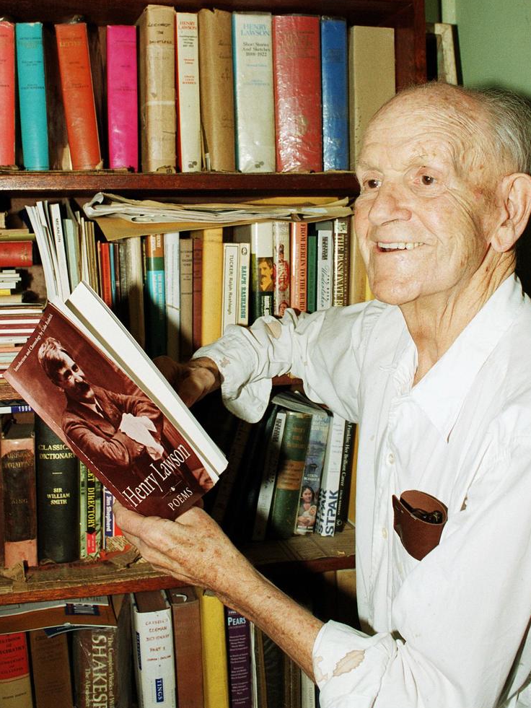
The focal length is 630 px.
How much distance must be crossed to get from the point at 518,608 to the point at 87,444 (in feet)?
1.90

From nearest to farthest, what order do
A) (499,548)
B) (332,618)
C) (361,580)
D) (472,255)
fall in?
(499,548) → (472,255) → (361,580) → (332,618)

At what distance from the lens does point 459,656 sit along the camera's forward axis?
0.69m

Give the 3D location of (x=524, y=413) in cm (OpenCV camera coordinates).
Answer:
(30, 7, 72)

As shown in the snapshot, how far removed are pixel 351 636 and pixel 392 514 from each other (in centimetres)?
24

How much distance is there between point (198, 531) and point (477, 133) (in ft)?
2.22

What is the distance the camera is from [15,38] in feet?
3.66

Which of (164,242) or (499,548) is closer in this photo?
(499,548)

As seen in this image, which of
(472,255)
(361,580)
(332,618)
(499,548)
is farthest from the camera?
(332,618)

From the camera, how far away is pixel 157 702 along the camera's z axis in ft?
4.13

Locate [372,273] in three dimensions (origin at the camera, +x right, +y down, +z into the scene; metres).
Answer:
(0.16, -0.12, 0.95)

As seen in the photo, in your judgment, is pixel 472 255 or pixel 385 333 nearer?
pixel 472 255

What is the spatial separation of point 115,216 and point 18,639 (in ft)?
2.71

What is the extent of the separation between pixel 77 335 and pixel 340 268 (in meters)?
0.64

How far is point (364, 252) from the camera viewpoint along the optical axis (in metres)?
0.99

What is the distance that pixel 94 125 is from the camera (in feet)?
3.80

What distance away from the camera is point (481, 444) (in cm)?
76

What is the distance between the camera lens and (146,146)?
1167mm

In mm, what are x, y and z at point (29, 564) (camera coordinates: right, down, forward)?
(-455, 405, 1216)

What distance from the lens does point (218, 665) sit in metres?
1.29

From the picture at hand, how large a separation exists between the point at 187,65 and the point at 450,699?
1081 mm

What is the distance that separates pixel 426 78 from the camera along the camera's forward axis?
1.27 meters

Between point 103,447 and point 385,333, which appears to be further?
point 385,333
